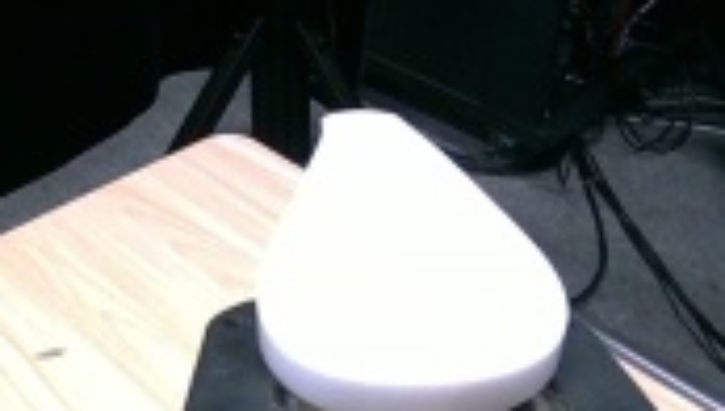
What's the range from the camera to the spot at (647, 169)? Give it in feet.
Answer:
Roughly 5.9 ft
What's the range from the camera to the spot at (647, 287)? Give it in feet.
Answer:
Roughly 5.1 ft
What's the range from the camera to the spot at (18, 195)? Give it in feet.
Answer:
Roughly 4.9 ft
What's the range from the camera to the spot at (257, 119)? Give it in feet.
Answer:
Roughly 5.6 ft
